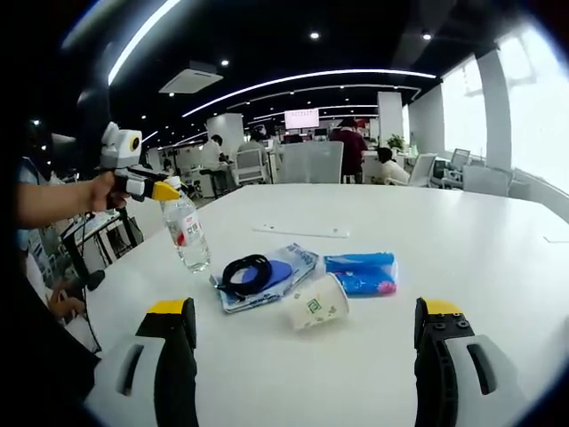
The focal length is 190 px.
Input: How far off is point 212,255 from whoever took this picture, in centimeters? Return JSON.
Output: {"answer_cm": 49.1}
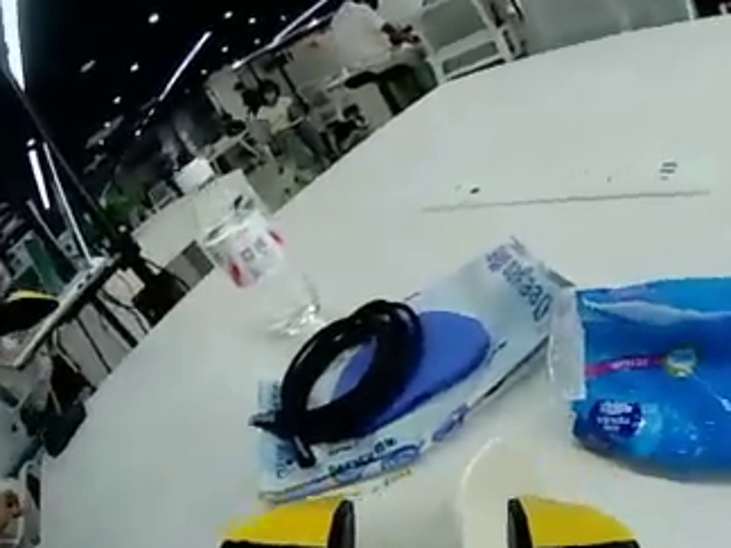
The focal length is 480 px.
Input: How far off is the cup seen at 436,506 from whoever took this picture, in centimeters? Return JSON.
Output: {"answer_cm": 22.1}
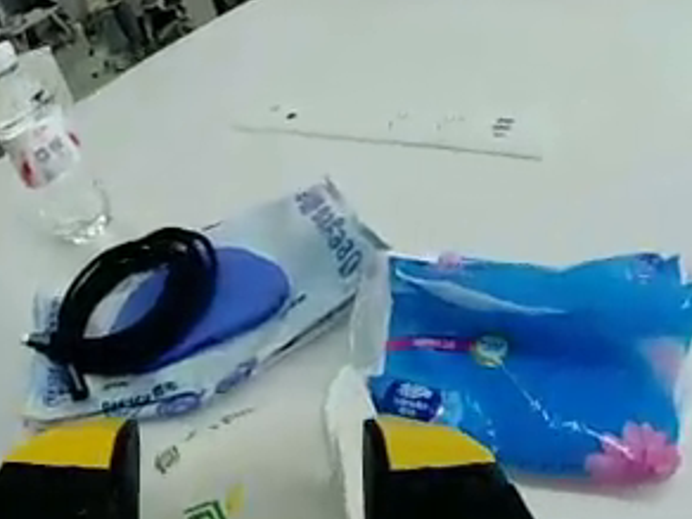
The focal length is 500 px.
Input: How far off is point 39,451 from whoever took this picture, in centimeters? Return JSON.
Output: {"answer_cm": 7.9}
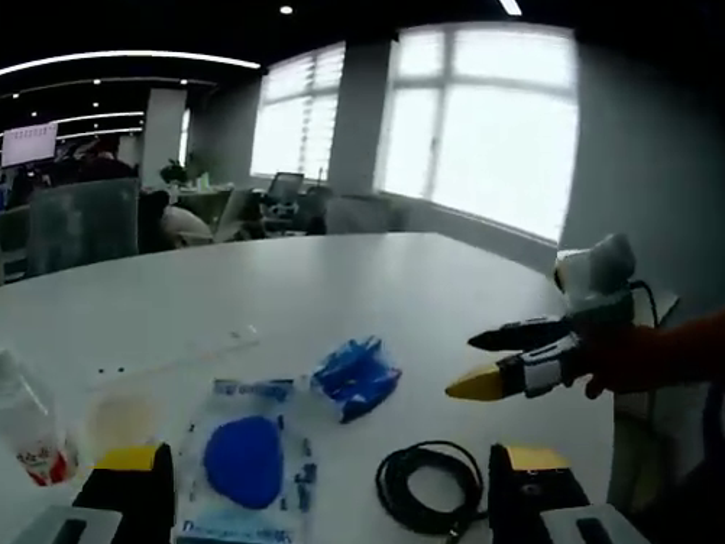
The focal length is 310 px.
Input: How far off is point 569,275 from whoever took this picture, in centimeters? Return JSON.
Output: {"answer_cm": 21.5}
